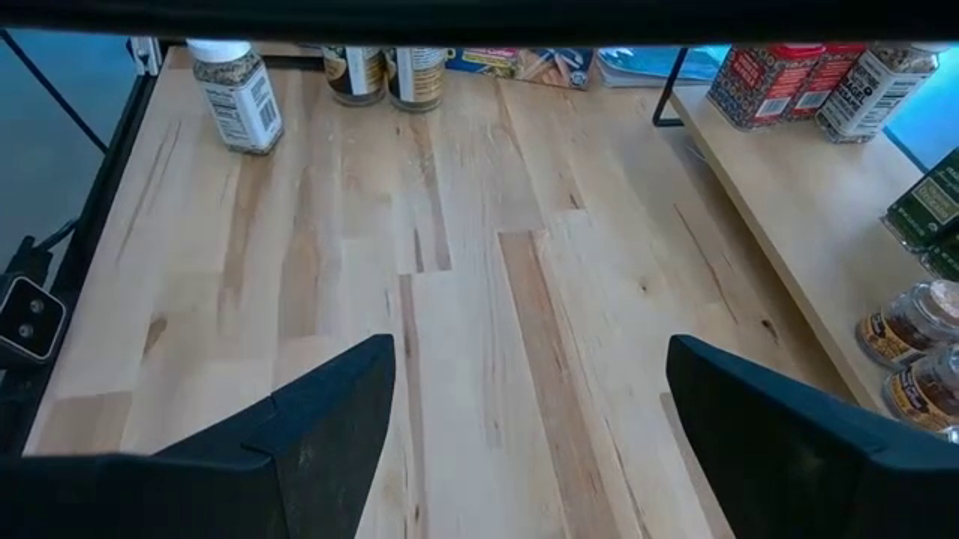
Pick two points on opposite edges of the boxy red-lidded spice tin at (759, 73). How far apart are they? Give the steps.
Real span ≈ 7.1 cm
Endpoints: (727, 53), (793, 95)
Apparent span = sqrt((793 - 727)^2 + (95 - 53)^2) = 78 px
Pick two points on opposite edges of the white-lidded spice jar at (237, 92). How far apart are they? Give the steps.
Real span ≈ 5.3 cm
Endpoints: (208, 103), (269, 82)
Apparent span = sqrt((269 - 208)^2 + (103 - 82)^2) = 65 px
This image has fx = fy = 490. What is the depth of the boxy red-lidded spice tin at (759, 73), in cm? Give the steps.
Distance = focal length * real span / apparent span = 490 * 7.1 / 78 = 44.6 cm
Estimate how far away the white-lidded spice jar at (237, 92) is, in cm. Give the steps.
Distance = focal length * real span / apparent span = 490 * 5.3 / 65 = 40.0 cm
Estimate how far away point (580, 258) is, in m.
0.414
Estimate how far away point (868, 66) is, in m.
0.424
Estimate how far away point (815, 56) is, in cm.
41.1
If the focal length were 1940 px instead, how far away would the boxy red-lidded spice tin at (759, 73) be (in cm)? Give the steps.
Distance = focal length * real span / apparent span = 1940 * 7.1 / 78 = 176.6 cm
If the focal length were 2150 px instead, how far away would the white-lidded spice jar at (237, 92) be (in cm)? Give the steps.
Distance = focal length * real span / apparent span = 2150 * 5.3 / 65 = 175.3 cm
